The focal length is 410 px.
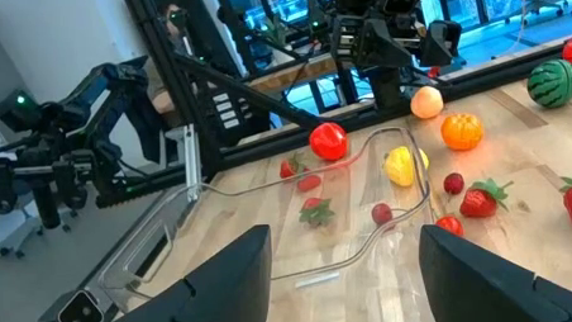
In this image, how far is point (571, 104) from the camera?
52.0cm

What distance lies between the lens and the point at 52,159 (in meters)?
0.703

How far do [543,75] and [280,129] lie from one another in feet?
1.597

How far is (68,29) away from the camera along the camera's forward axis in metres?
3.600

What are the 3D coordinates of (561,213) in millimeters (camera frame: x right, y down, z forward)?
(243, 46, 341)

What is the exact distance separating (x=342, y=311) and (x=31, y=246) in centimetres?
351.1

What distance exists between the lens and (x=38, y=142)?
2.360 ft

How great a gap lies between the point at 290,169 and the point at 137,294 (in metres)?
0.287

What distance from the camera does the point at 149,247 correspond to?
589mm

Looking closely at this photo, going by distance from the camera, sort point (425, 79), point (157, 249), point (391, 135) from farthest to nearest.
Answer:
1. point (425, 79)
2. point (391, 135)
3. point (157, 249)

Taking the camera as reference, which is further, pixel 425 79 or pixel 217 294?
pixel 425 79

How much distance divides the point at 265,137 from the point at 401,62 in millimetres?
389

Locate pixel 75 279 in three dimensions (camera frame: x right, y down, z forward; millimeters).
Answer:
(-1168, 662, 2340)

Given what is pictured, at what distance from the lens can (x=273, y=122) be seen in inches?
37.29

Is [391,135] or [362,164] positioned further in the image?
[391,135]

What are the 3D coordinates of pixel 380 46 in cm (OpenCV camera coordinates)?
(12.1, -14.5, 51.7)

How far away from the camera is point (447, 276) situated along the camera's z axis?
0.282 feet

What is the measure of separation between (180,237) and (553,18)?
3.571 meters

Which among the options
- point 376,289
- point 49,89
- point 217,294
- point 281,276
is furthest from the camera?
point 49,89

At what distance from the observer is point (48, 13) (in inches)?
140.78

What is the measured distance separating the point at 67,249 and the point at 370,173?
281.8cm

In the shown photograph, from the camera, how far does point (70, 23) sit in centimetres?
358.3

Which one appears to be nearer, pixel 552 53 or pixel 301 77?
pixel 552 53
